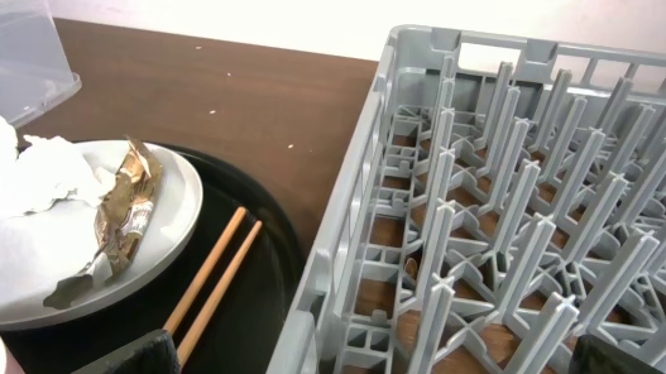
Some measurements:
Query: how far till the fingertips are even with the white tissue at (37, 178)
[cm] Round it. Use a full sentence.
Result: In the pointing direction, the distance still to close between the jaws and the white tissue at (37, 178) is 20 centimeters.
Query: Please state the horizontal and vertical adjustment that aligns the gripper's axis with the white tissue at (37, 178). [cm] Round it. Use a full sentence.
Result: The in-plane displacement from the gripper axis to the white tissue at (37, 178) amounts to 25 centimeters left and 4 centimeters down.
